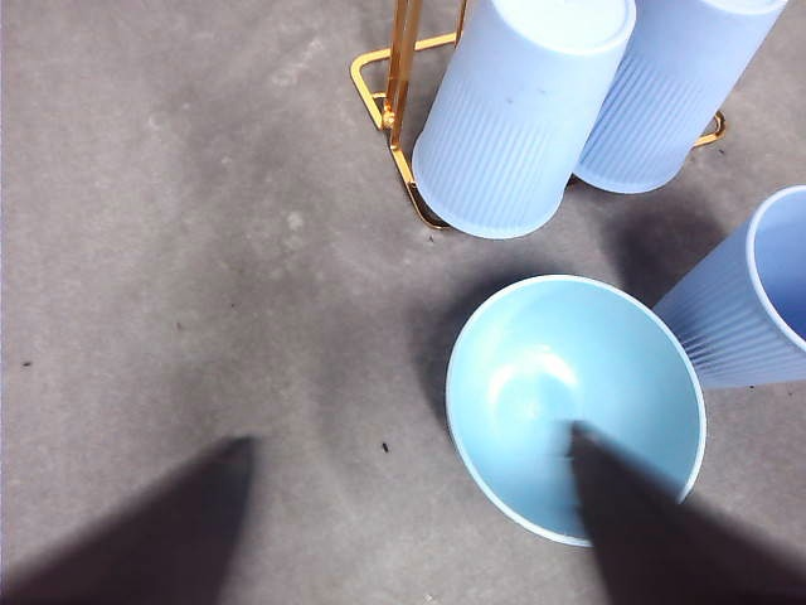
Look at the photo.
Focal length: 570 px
Prompt: Which side of the gripper, right or left, faces away from the cup in the camera image?
(A) right
(B) left
Response: (B)

Prompt: If this picture were projected onto a screen, which side would the cup be on for the audience in front: left or right?
(A) left
(B) right
Response: (B)

Prompt: If I flick the bowl at (x=558, y=349) sideways toward whichever left-or-right border of the image is farthest, does it go right or left?
(A) left
(B) right
Response: (A)

